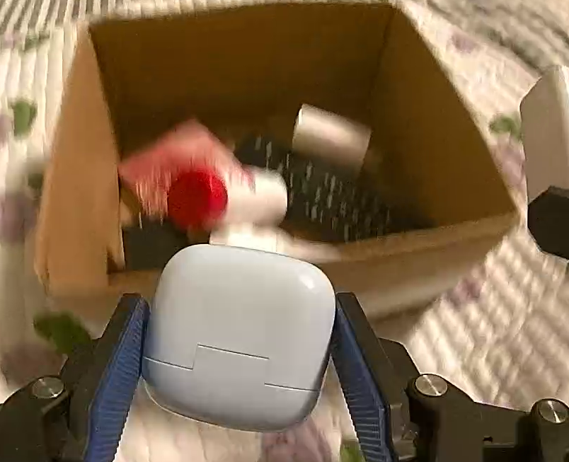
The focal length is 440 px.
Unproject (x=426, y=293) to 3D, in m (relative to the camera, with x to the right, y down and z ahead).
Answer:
(0.083, 0.037, 0.244)

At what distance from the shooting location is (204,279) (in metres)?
0.109

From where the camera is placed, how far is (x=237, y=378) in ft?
0.342

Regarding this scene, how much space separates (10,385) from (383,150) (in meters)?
0.302

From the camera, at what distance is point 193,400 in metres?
0.105

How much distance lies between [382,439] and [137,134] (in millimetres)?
296

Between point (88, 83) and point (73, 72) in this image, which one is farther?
point (88, 83)

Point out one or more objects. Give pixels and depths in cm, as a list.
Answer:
- red-capped bottle (219,197): 22.9 cm
- open cardboard box (431,105): 25.8 cm
- white adapter (332,134): 29.2 cm
- quilted floral bedspread (548,345): 22.2 cm
- pale blue earbud case (240,335): 10.6 cm

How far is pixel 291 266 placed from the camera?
0.373 ft

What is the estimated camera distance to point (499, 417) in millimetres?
76

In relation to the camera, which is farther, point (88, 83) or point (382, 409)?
point (88, 83)

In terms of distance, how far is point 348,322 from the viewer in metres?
0.108

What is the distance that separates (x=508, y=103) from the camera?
32.8 centimetres

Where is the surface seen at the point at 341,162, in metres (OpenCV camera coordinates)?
(0.040, -0.047, 0.298)

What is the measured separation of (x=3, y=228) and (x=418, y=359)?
0.938ft

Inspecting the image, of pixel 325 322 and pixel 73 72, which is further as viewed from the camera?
pixel 73 72

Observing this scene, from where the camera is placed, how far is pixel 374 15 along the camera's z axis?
27.7 cm

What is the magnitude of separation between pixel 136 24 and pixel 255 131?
12.4 centimetres
